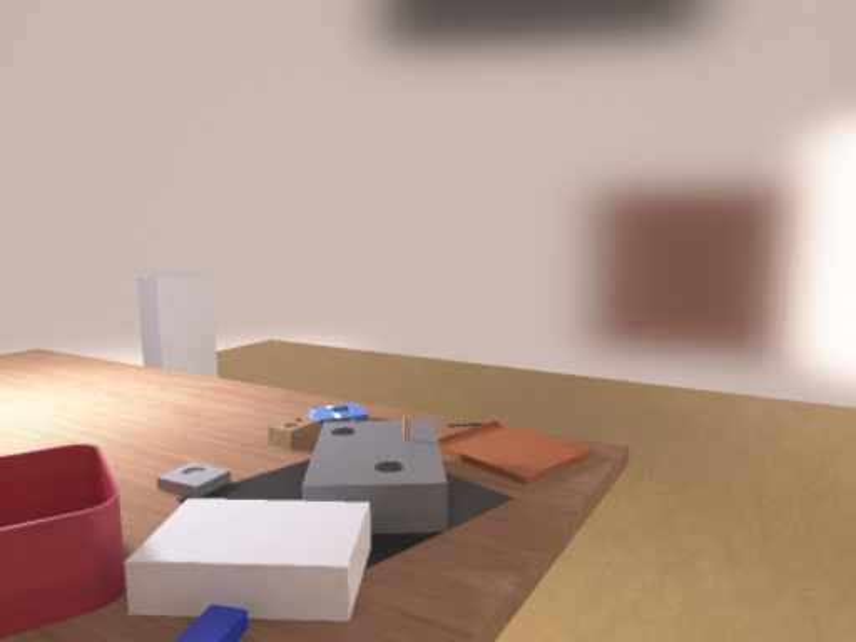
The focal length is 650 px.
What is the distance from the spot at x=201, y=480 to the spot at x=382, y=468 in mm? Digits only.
226
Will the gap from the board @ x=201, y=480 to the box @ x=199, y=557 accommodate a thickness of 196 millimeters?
Nope.
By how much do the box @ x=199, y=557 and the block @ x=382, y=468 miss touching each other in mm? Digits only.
22
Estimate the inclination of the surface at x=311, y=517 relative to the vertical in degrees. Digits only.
90
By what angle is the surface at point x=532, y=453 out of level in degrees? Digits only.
0
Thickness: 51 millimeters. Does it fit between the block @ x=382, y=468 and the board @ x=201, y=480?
Yep.
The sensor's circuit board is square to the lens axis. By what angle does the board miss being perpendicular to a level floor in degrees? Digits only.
9
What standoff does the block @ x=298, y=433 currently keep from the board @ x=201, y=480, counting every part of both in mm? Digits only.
122
